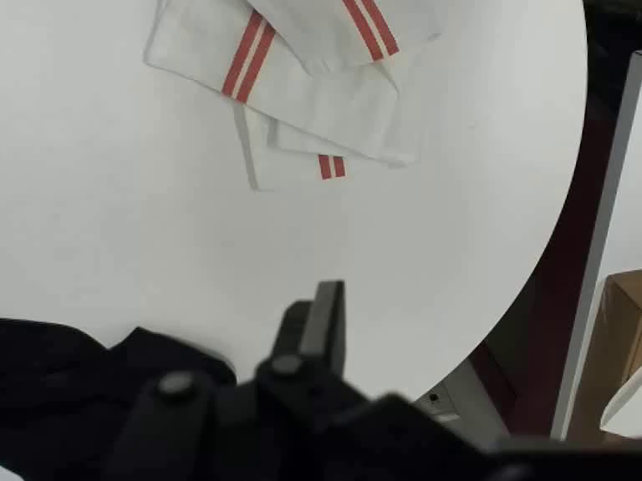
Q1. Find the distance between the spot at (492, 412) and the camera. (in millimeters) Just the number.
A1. 1209

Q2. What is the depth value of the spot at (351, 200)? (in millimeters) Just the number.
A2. 646

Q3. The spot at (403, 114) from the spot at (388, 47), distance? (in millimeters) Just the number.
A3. 111

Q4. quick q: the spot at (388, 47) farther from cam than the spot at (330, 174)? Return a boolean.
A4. False

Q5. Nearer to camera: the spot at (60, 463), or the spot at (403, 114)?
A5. spot at (403, 114)

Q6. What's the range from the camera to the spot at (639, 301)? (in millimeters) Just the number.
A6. 726

